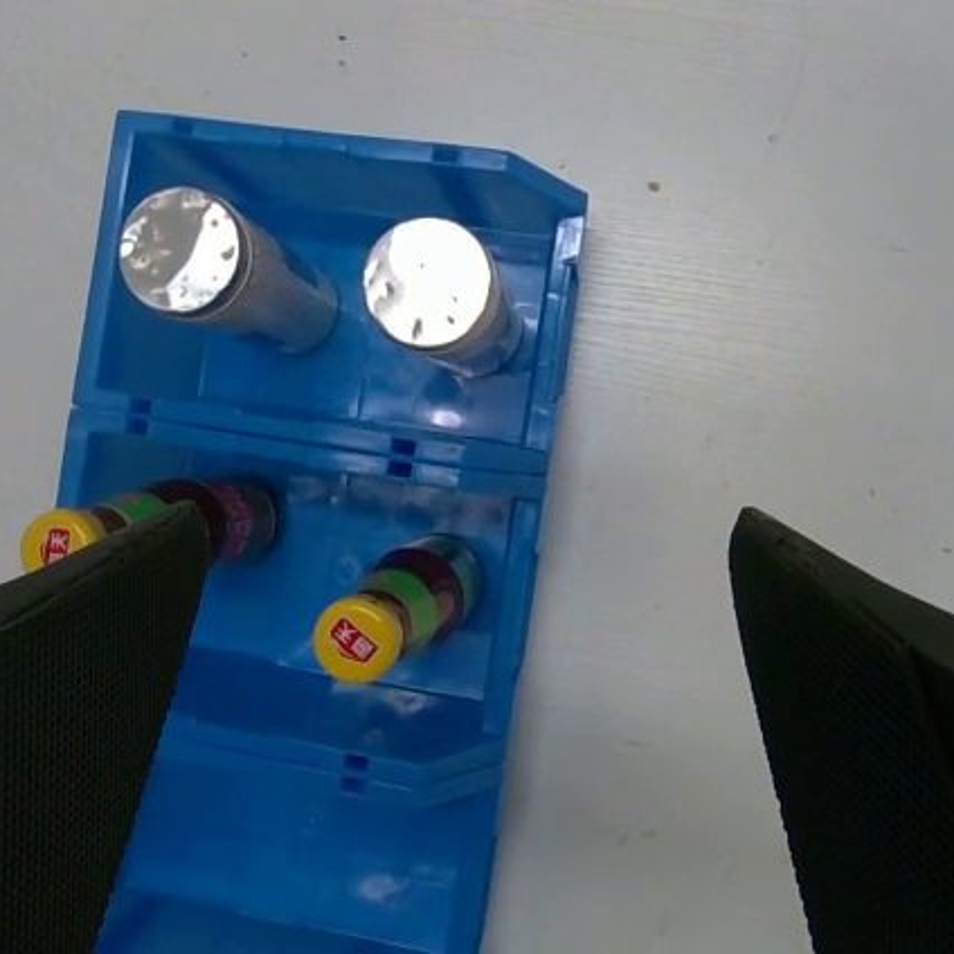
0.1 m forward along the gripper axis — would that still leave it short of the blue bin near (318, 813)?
No

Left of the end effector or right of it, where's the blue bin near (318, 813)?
Left

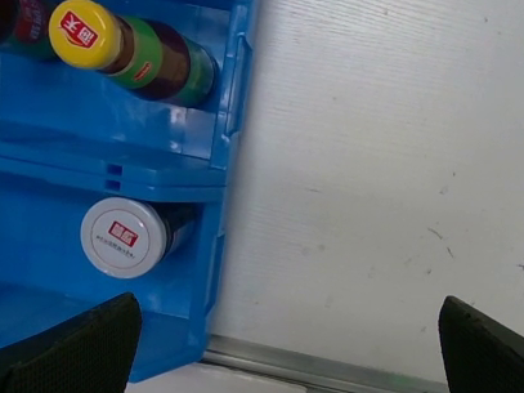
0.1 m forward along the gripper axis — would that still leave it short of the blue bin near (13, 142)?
Yes

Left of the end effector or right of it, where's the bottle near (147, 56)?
Left

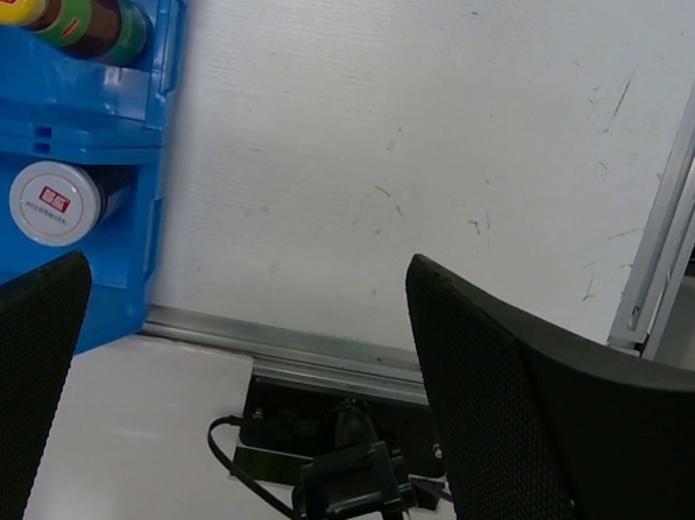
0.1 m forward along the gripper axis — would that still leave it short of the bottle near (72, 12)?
Yes

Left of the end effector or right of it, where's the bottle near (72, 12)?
Left

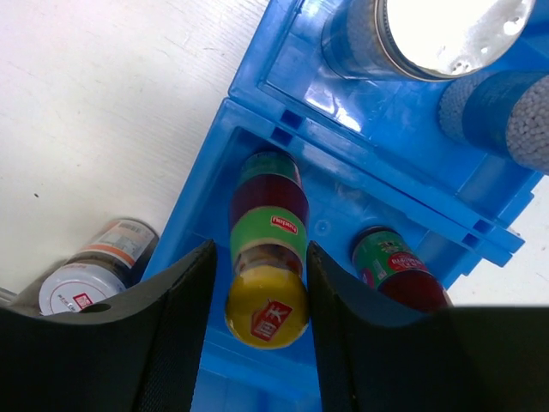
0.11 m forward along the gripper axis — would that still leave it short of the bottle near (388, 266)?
No

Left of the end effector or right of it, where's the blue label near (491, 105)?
Right

